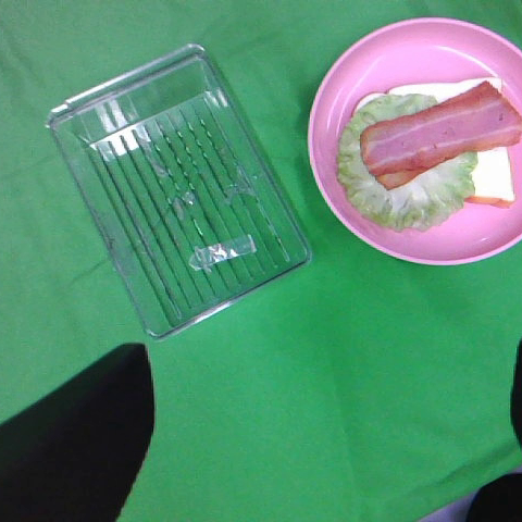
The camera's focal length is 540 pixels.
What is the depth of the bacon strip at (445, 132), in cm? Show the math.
Physical size ≈ 13.0 cm
Endpoints: (365, 164), (513, 107)
Apparent size = √((513 - 365)² + (164 - 107)²) = 159 px
Depth = focal length · physical size / apparent size = 540 · 13.0 / 159 = 44.2 cm
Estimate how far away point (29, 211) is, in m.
0.44
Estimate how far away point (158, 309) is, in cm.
43.4
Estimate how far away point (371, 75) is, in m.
0.46
